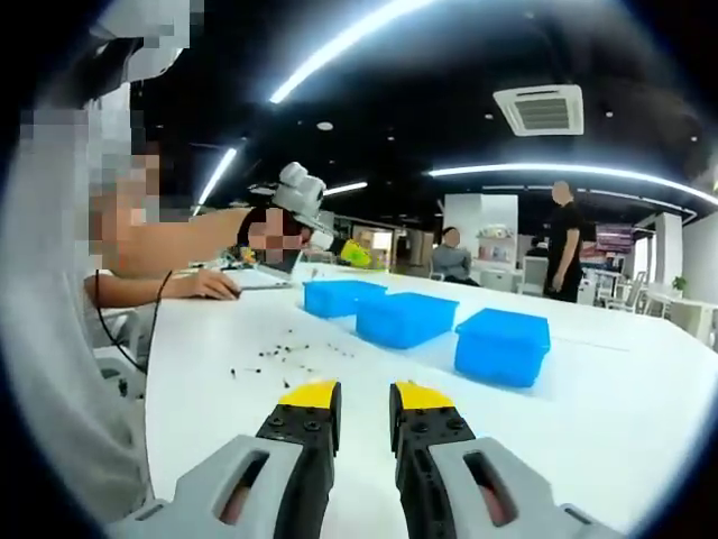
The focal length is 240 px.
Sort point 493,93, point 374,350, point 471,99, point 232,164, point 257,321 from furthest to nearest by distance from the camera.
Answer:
point 232,164 > point 471,99 > point 493,93 > point 257,321 > point 374,350

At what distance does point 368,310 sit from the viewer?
1.195ft

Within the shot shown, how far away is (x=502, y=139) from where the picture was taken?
2429 millimetres

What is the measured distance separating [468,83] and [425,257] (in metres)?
3.348

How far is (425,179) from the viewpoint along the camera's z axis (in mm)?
4485

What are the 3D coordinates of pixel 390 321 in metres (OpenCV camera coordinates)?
(0.037, 0.071, 0.331)

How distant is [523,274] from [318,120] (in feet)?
10.630

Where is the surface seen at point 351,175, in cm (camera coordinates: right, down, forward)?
(-27.4, -202.4, 469.9)

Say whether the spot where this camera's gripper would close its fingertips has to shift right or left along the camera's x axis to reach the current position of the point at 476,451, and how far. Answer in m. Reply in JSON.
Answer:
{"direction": "right", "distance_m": 0.022}

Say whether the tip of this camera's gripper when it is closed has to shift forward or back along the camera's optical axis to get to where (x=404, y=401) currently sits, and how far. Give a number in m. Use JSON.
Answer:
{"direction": "back", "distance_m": 0.040}

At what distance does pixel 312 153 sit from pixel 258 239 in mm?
4131

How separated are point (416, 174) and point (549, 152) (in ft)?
8.540

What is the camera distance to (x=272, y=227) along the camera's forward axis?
33.7cm

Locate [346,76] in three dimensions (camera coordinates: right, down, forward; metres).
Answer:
(-0.194, -2.033, 1.845)

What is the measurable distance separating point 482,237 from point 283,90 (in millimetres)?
3693

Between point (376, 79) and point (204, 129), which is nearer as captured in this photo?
point (376, 79)

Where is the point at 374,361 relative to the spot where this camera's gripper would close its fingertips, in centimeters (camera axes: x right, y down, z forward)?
(0.1, 5.7, 15.7)

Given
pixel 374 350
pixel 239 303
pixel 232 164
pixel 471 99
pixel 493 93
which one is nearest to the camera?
pixel 374 350

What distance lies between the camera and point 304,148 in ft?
11.965

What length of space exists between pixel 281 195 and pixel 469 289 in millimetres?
875

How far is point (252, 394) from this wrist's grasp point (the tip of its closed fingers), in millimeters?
140

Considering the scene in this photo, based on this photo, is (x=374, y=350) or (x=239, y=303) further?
(x=239, y=303)

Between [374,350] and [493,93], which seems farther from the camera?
[493,93]

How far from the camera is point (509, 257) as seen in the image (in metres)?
3.340

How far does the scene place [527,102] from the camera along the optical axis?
1.402 metres

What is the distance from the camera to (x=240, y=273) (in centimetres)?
85.6

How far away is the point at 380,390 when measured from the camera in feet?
0.713
